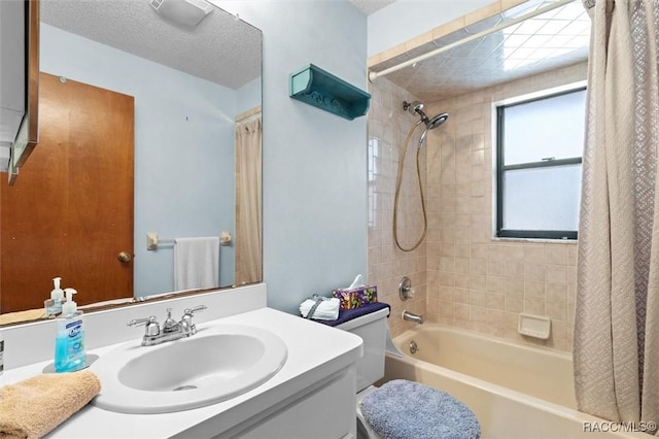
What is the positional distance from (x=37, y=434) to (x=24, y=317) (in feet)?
1.47

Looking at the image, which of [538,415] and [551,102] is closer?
[538,415]

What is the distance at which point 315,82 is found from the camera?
1.40 meters

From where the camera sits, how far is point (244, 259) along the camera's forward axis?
1.22m

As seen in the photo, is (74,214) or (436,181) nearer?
(74,214)

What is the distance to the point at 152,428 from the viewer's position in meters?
0.53

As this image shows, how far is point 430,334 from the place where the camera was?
86.3 inches

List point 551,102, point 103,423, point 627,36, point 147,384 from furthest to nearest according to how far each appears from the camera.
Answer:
1. point 551,102
2. point 627,36
3. point 147,384
4. point 103,423

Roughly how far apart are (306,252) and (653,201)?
1359 millimetres

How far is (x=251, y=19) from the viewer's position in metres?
1.26

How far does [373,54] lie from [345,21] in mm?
235

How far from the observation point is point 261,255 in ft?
4.17

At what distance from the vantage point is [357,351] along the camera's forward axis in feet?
2.85

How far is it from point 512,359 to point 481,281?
50 centimetres

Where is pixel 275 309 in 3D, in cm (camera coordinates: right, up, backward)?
(-23, -38, -128)

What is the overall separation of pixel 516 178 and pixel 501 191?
119 mm

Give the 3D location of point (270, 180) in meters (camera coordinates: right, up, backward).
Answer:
(-0.25, 0.16, -1.30)

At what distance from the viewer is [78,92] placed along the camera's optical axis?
87 centimetres

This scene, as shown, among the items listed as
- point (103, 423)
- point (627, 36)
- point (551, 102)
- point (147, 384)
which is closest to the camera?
point (103, 423)

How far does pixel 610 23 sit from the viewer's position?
3.99ft

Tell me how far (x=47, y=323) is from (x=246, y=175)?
29.2 inches

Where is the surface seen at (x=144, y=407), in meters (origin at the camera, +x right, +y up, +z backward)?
(-0.34, -0.35, -0.57)

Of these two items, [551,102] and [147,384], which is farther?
[551,102]
